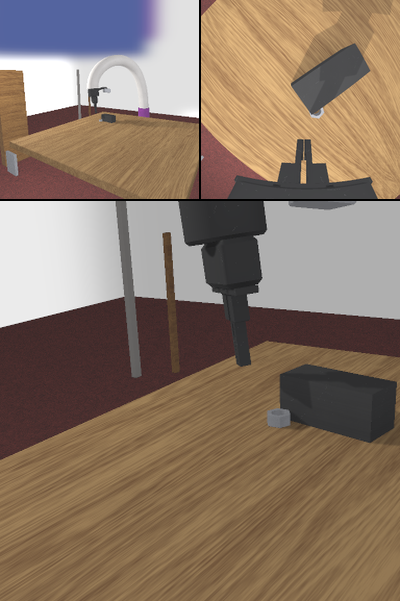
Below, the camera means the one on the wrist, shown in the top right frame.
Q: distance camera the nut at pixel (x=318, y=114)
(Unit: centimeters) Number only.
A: 18.1
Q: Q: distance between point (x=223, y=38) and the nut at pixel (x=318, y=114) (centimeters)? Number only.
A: 18.1
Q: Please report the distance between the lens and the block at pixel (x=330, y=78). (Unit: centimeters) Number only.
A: 13.7
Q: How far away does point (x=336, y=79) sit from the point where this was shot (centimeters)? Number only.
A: 13.8
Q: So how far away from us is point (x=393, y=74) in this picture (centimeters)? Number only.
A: 18.8
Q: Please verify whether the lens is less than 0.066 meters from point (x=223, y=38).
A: no
